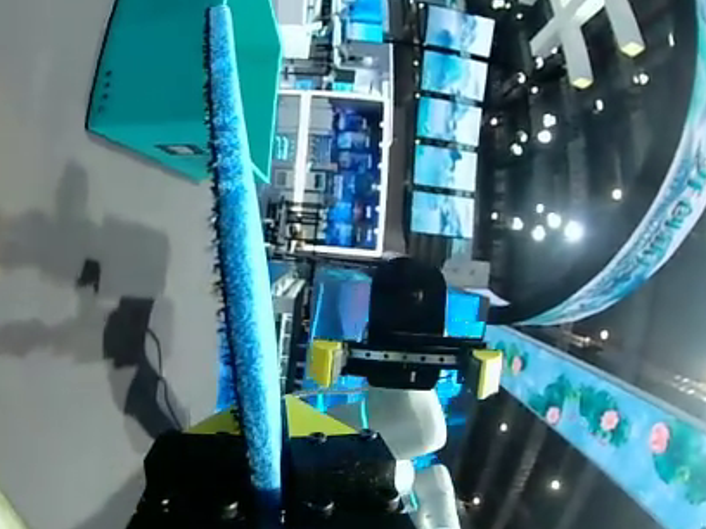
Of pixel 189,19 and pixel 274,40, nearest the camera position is pixel 189,19.
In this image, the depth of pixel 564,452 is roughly 423.8 cm.
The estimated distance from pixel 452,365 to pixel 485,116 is 750.3 cm.
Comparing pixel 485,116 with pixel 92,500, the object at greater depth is pixel 485,116.
